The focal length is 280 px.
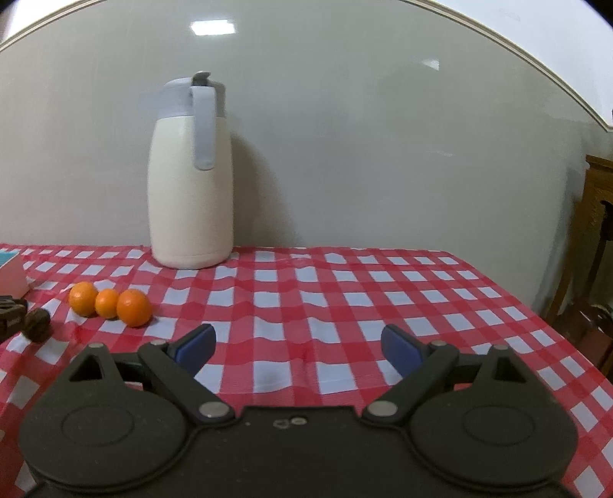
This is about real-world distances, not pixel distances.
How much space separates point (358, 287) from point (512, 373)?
300 mm

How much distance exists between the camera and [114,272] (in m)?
0.346

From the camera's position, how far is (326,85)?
16.62 inches

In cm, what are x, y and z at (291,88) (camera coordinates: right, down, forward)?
(-1.3, -29.0, 41.9)

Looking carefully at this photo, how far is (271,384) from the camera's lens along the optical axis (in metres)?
0.203

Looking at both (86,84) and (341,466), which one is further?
(86,84)

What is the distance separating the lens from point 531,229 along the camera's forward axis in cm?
58.3

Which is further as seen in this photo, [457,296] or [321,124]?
[321,124]

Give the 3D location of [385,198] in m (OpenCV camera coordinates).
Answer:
(0.161, -0.115, 0.506)

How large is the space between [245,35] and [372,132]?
0.288 m

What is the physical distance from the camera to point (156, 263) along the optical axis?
1.242ft

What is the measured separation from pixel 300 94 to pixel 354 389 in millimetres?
442

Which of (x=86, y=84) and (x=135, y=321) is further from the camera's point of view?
(x=86, y=84)

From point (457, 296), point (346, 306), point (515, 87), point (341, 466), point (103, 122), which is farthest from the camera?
point (515, 87)

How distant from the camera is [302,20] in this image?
1.214 feet

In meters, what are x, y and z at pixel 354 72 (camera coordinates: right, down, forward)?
(0.098, -0.330, 0.416)

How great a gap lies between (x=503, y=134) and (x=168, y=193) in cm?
68.4

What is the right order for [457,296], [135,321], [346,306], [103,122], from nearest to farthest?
[135,321] < [346,306] < [457,296] < [103,122]

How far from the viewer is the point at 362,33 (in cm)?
38.6

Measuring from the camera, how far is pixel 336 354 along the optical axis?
241mm

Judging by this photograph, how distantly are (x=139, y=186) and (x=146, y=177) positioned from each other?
23 millimetres

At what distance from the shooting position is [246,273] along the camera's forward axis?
1.243 feet

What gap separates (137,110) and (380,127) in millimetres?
438
